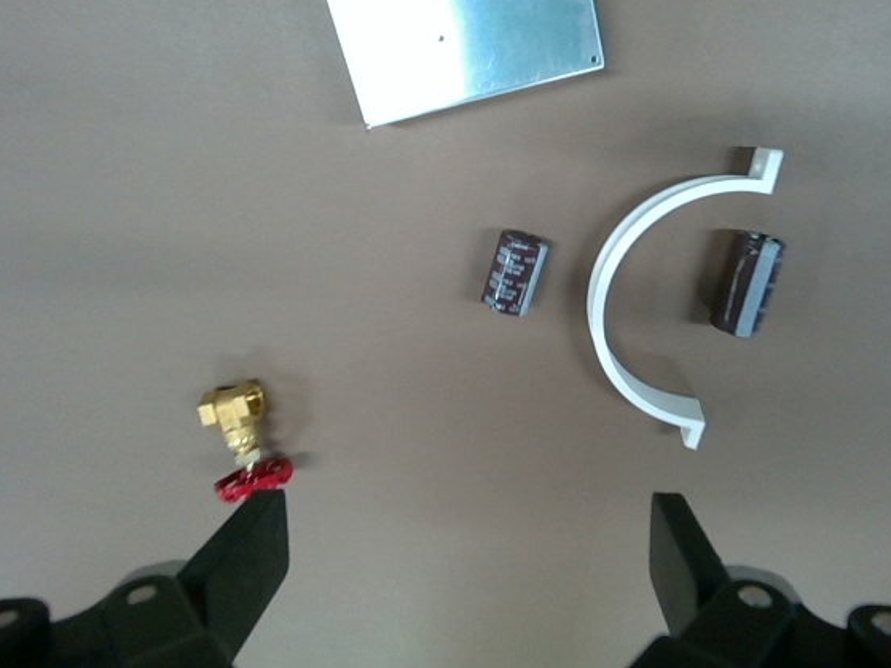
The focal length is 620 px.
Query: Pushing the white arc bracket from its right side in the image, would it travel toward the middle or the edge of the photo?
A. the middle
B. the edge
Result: A
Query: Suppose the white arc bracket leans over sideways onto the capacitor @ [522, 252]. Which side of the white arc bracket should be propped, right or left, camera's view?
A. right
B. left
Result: B
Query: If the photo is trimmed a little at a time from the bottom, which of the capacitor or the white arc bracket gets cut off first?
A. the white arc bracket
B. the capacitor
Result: A
